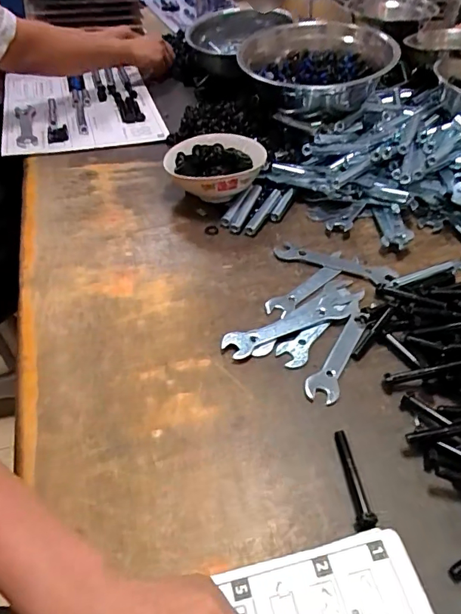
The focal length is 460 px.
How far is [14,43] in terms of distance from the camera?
28.20 inches

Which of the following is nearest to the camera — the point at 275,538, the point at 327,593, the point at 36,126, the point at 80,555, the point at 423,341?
the point at 80,555

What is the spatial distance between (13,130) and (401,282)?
692 millimetres

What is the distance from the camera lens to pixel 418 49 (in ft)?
3.254

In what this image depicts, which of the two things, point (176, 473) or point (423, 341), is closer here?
point (176, 473)

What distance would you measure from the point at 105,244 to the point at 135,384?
0.224 metres

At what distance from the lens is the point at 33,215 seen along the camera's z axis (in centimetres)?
62.7

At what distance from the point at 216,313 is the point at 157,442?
0.537 feet

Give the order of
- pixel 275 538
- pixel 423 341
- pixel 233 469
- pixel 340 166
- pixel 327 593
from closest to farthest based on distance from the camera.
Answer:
pixel 327 593 < pixel 275 538 < pixel 233 469 < pixel 423 341 < pixel 340 166

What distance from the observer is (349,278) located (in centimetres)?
57.5

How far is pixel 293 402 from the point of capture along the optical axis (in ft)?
1.454

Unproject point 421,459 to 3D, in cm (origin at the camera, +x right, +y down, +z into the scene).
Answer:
(16.8, 13.4, 40.9)

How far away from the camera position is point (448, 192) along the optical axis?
2.166 ft

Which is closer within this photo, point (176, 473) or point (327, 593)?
point (327, 593)

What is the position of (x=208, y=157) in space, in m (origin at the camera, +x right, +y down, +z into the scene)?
(-0.034, -0.232, 0.711)

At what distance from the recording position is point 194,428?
1.380 ft

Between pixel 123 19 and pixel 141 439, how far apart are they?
1154mm

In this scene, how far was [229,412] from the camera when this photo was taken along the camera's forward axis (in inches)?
16.96

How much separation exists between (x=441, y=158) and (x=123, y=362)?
0.551 meters

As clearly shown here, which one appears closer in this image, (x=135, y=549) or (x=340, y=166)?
(x=135, y=549)

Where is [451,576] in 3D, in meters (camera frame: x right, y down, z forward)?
(0.163, 0.199, 0.344)

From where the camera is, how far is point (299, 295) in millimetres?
546

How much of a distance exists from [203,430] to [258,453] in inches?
2.09
